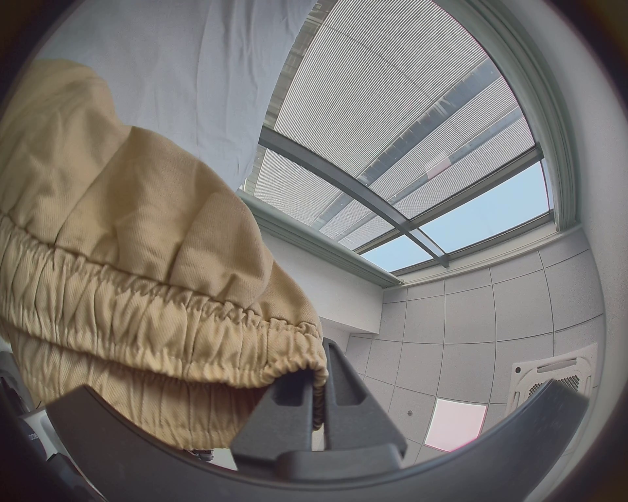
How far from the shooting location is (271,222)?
6.405 feet

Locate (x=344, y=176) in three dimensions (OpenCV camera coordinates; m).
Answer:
(0.265, -0.655, 1.392)

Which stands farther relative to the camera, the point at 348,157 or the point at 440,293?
the point at 440,293

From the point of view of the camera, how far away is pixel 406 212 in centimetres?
161.0

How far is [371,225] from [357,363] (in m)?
2.360

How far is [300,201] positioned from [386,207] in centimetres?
86.5

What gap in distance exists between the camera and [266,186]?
5.339ft

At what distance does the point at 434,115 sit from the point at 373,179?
71.9 cm

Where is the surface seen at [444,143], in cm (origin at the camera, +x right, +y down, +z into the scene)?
(93.2, -76.9, 89.5)

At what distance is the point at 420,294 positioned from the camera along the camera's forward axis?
2.183 meters

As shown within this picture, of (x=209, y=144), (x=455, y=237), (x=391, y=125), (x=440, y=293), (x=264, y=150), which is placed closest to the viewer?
(x=209, y=144)

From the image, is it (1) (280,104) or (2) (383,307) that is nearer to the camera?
(1) (280,104)

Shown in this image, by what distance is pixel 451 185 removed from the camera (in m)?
1.155

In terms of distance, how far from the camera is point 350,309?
95.89 inches

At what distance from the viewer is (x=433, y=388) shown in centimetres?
135.0

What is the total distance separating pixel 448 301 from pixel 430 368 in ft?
2.827

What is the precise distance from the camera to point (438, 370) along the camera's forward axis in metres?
1.424

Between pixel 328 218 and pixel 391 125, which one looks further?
pixel 328 218

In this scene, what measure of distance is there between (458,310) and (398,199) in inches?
59.52

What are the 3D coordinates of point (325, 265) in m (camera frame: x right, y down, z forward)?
(0.176, 0.202, 2.451)

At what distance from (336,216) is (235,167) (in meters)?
1.122

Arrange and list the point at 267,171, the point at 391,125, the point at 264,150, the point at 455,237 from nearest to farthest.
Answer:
1. the point at 391,125
2. the point at 264,150
3. the point at 267,171
4. the point at 455,237

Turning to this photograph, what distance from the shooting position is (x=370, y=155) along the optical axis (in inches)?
46.98
